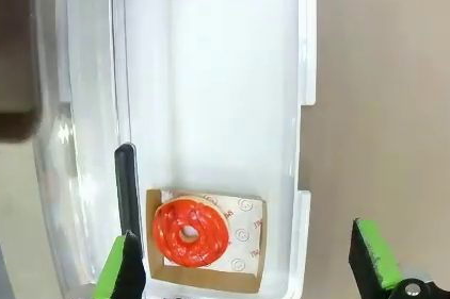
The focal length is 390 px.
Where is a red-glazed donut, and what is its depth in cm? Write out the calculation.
Position in the image: (186, 211)
Edge pixels: (153, 231), (228, 231)
Size in the image = 228 - 153 = 75 px
True size ≈ 9.2 cm
Depth = focal length × true size / size in the image = 390 × 9.2 / 75 = 47.8 cm
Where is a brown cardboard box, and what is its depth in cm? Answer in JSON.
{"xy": [203, 278], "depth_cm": 46.7}
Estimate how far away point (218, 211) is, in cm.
44.3
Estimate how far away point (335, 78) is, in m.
0.410
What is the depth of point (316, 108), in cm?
42.1
